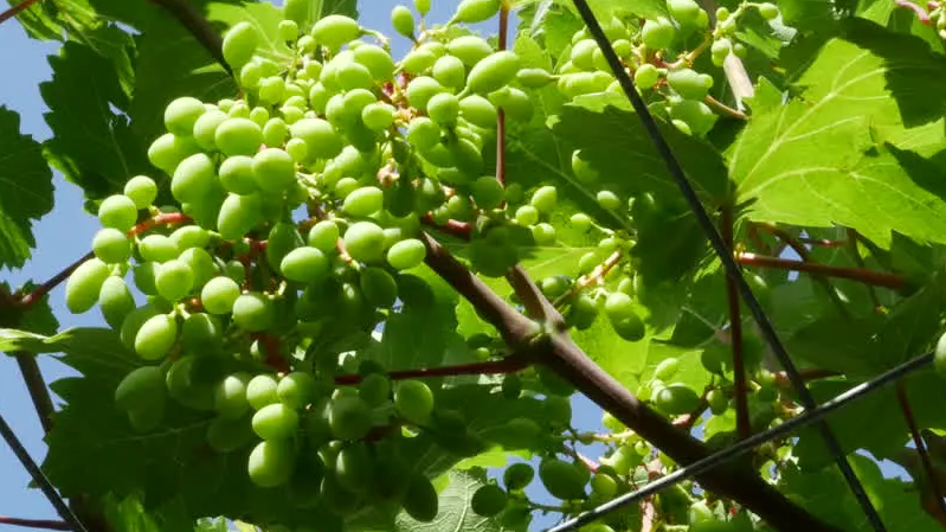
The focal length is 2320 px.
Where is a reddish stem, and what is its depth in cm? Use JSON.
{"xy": [735, 338], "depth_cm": 77.8}
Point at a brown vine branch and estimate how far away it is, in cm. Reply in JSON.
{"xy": [729, 478], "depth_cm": 77.1}
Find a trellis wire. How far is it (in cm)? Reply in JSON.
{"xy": [605, 511], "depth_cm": 73.0}
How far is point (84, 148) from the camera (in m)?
0.929
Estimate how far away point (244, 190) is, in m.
0.728
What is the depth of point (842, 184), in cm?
78.4
